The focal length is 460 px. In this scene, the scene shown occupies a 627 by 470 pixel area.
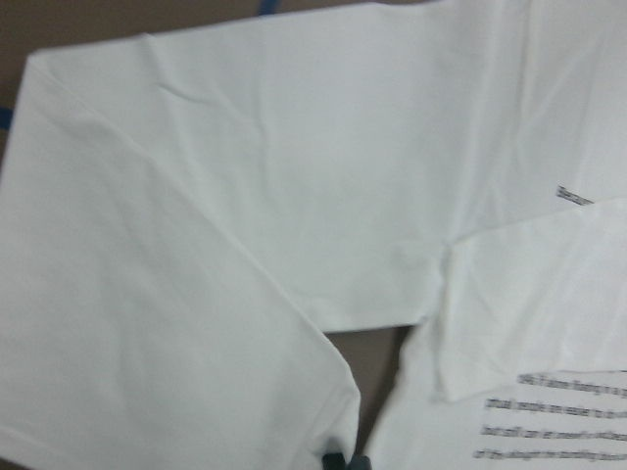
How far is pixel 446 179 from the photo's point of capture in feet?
1.033

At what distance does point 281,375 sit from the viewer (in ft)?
0.908

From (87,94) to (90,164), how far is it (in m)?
0.034

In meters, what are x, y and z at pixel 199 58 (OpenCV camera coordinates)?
(-0.061, -0.096, 0.244)

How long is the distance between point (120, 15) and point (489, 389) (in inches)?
13.64

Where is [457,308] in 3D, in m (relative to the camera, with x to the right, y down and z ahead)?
(0.104, 0.052, 0.330)

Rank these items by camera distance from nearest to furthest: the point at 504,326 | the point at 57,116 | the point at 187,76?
the point at 57,116 < the point at 187,76 < the point at 504,326

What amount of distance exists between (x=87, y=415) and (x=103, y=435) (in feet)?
0.048

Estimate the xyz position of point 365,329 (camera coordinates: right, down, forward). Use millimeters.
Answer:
(35, 61, 303)

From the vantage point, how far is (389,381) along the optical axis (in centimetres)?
31.6

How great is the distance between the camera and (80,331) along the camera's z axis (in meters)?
0.236

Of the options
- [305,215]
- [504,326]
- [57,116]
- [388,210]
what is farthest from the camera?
[504,326]

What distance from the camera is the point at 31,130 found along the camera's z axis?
218 mm

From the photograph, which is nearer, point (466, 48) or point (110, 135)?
point (110, 135)

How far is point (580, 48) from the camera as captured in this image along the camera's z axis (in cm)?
35.1

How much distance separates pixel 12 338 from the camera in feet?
0.734

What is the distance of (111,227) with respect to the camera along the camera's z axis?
0.236 meters

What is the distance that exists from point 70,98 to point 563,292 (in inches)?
14.66

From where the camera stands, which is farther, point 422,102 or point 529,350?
point 529,350

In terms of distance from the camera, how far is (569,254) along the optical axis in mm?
368

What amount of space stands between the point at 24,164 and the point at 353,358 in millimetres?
218

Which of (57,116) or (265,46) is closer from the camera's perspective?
(57,116)

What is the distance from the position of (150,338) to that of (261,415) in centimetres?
8.2
